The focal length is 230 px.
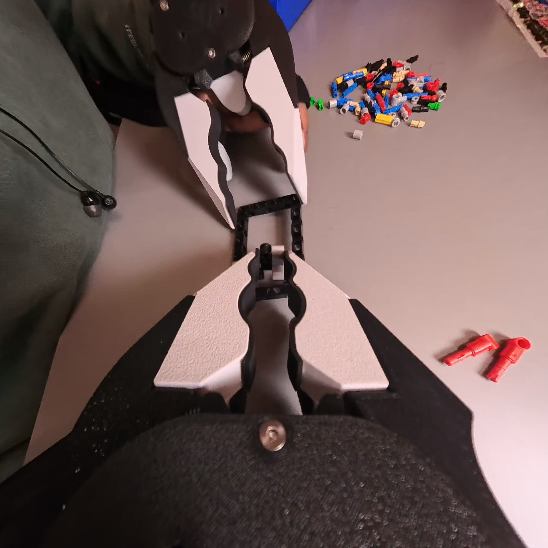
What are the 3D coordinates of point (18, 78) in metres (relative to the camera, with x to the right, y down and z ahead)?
(-0.208, -0.159, 0.187)

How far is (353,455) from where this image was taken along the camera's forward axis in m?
0.047

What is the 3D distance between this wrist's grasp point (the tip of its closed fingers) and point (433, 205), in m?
0.143

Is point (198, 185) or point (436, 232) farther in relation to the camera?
point (198, 185)

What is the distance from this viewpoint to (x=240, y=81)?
0.178 metres

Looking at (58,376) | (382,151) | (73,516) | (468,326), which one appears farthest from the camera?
(382,151)

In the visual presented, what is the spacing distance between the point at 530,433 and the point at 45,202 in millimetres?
360

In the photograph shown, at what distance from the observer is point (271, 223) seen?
0.671 ft

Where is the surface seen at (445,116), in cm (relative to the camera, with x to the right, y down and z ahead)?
(17.3, -15.9, 23.2)

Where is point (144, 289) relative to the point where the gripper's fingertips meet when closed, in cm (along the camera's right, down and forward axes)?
(-10.9, 2.8, 4.0)

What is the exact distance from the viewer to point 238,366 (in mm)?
69

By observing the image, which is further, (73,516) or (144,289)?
(144,289)

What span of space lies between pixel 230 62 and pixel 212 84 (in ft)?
0.078

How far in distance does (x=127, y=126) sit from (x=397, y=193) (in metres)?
0.341

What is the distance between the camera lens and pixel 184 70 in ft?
0.526

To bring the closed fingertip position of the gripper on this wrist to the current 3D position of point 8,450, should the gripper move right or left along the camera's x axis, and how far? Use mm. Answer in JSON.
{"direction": "left", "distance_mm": 193}

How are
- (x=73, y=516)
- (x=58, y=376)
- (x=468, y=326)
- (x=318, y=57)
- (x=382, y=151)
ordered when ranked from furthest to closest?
(x=318, y=57)
(x=382, y=151)
(x=58, y=376)
(x=468, y=326)
(x=73, y=516)

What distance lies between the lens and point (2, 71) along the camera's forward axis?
179 mm

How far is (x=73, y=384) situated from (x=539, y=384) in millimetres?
298

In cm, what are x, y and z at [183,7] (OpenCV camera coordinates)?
(-5.9, -17.4, 15.0)

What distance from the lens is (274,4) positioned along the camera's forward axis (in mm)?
302

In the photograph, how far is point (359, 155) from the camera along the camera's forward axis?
225 millimetres

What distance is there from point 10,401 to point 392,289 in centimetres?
28.3

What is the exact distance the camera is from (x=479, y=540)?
0.122ft

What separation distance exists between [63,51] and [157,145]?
110 mm

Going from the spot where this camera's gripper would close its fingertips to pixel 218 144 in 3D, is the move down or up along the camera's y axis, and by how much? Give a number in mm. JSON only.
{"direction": "up", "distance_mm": 92}

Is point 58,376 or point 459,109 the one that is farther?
point 459,109
